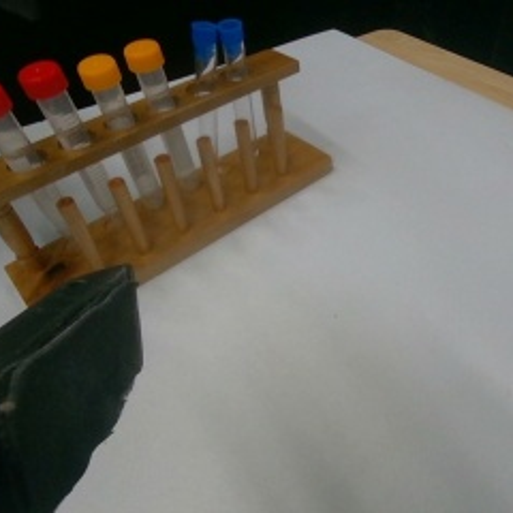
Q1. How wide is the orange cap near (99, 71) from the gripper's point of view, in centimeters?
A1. 2.0 centimeters.

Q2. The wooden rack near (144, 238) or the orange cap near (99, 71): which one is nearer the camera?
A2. The orange cap.

